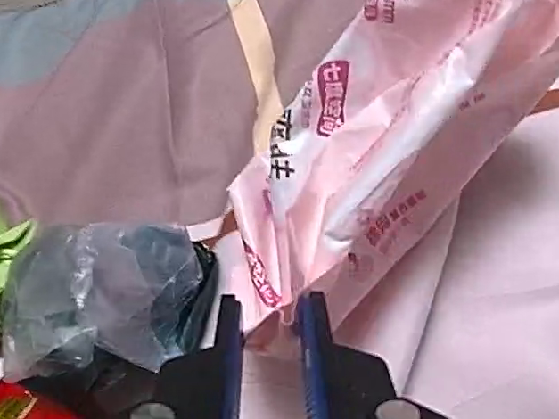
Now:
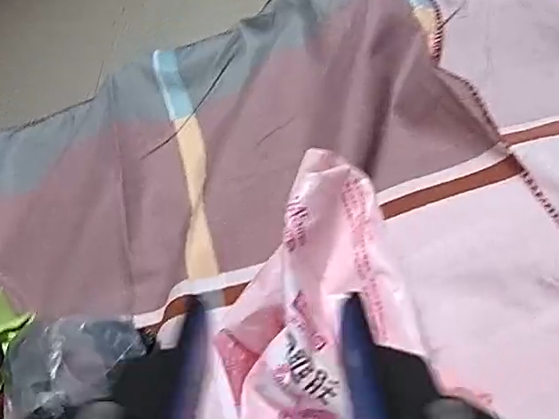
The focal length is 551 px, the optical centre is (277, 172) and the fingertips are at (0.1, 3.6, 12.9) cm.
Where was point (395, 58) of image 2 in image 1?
out of view
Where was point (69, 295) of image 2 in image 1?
[88, 198]
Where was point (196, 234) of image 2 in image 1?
[266, 124]
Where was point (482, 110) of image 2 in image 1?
out of view
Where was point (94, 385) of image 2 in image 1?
[137, 319]
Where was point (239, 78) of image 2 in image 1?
out of view
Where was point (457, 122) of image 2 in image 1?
out of view
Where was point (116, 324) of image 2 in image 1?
[165, 234]
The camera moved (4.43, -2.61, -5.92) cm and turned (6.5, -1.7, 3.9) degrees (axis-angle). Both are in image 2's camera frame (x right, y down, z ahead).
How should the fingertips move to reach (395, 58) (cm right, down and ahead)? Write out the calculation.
Same point in image 1: out of view, so can't triangulate
Depth by eye ≈ 29.1 cm
Right of the camera ≈ 6.4 cm
Down from the camera ≈ -6.2 cm
From the fingertips = (right, down, depth) − fingertips = (6.4, -6.2, 29.1) − (0.1, 3.6, 12.9) = (6.3, -9.8, 16.2) cm
Between the fingers? no
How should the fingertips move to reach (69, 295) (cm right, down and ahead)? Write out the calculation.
Same point in image 1: (88, 198)
Lens distortion: too large to triangulate
Depth by eye ≈ 29.6 cm
Right of the camera ≈ -12.0 cm
Down from the camera ≈ 7.1 cm
From the fingertips = (right, down, depth) − fingertips = (-12.0, 7.1, 29.6) − (0.1, 3.6, 12.9) = (-12.1, 3.5, 16.7) cm
Between the fingers? no
